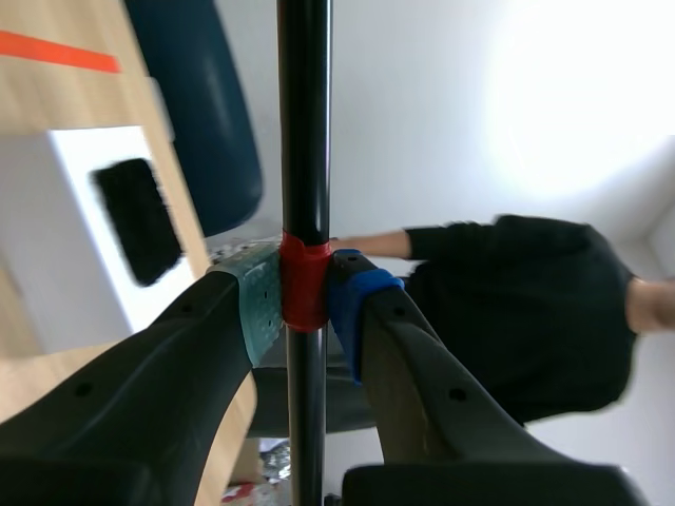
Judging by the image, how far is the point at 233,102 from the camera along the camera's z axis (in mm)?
664

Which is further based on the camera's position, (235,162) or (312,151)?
(235,162)

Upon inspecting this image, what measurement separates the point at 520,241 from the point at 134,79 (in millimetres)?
800

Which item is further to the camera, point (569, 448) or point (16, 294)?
point (569, 448)

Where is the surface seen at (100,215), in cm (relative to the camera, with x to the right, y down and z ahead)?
(-17.4, -2.5, 29.2)

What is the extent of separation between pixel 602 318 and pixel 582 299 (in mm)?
57

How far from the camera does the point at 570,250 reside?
907 mm

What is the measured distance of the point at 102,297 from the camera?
0.296 metres

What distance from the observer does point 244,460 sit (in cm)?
191.9

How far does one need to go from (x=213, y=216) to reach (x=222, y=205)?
24 millimetres

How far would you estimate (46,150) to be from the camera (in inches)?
10.45

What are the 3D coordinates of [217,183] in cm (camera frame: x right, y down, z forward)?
(-20.5, -10.8, 66.8)

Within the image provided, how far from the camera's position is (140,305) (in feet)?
1.043

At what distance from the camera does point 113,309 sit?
0.298m

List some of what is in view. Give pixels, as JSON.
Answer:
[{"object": "red band", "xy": [304, 286]}]

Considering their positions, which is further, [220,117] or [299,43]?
[220,117]

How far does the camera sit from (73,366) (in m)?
0.337

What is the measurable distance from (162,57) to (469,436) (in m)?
0.685
